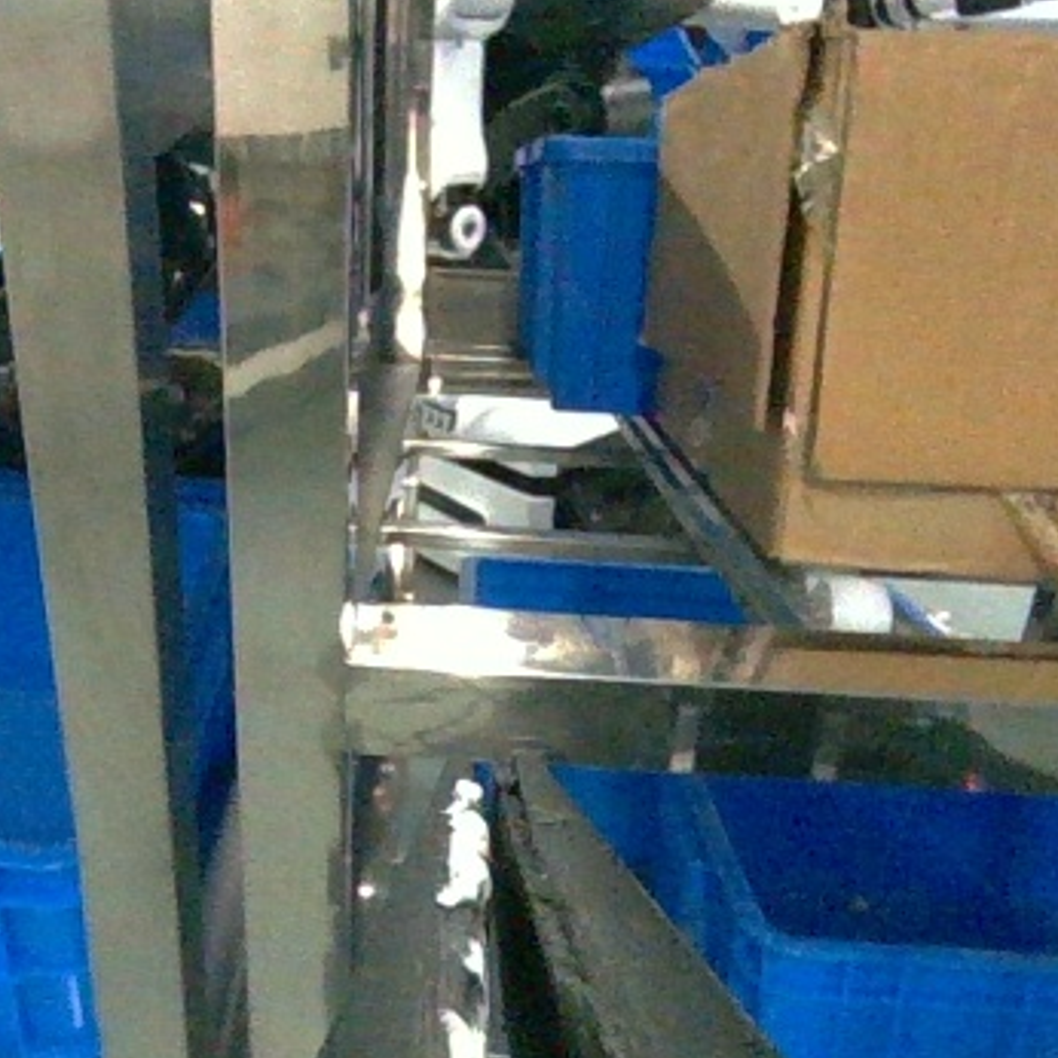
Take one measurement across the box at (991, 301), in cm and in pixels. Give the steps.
Actual size ≈ 19.2 cm
Edges: (981, 578), (1001, 31)
Apparent size = √((1001 − 981)² + (578 − 31)²) = 547 px
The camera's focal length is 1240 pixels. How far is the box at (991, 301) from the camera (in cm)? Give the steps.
Depth = focal length × actual size / apparent size = 1240 × 19.2 / 547 = 43.5 cm
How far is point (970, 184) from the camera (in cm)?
41.4
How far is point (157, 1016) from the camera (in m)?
0.518
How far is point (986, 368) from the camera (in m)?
0.431
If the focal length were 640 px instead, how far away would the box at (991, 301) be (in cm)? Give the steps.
Depth = focal length × actual size / apparent size = 640 × 19.2 / 547 = 22.5 cm
